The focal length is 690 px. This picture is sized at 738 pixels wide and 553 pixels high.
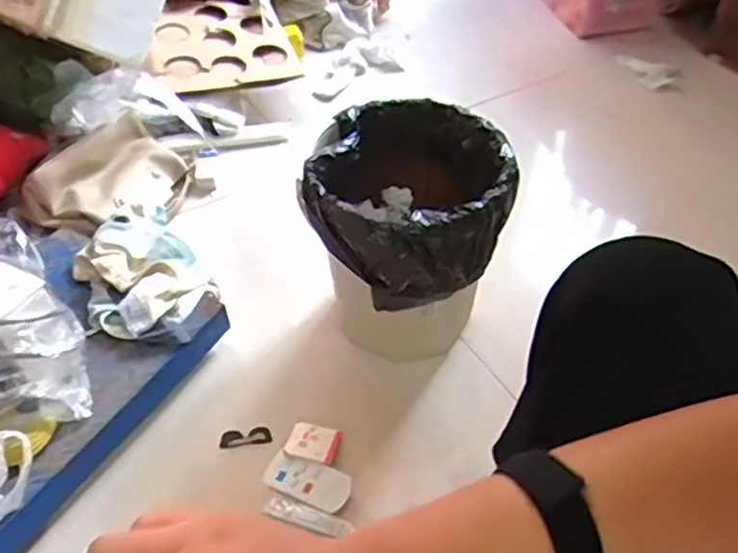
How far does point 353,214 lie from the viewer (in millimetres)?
726

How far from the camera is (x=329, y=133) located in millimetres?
829

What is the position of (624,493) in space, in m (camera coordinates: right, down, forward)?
(0.121, 0.103, 0.318)

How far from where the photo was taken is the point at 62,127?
1.064m

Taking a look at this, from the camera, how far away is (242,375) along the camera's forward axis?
36.69 inches

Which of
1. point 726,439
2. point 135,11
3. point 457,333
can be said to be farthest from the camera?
point 135,11

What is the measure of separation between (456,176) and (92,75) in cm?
69.5

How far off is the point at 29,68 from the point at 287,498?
2.411 ft

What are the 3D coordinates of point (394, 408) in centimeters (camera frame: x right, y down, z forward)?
(3.6, 18.2, 94.0)

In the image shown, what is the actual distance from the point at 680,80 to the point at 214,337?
956 millimetres

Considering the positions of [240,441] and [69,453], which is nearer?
[69,453]

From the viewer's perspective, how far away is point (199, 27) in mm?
1347

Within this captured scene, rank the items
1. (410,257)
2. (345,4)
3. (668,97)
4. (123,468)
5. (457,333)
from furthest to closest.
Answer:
(345,4) > (668,97) > (457,333) > (123,468) > (410,257)

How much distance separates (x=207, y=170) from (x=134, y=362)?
48.9 cm

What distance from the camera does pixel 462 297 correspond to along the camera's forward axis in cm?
91.1

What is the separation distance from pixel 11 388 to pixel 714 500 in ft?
2.210

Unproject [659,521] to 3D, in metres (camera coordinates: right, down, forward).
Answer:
(0.136, 0.115, 0.313)

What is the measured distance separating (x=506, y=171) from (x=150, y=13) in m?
0.641

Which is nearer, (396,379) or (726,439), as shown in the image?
(726,439)

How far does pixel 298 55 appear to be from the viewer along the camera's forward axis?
1.355 m

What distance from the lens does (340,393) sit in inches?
37.25

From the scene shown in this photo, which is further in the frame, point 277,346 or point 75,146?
point 75,146

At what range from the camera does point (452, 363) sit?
928mm
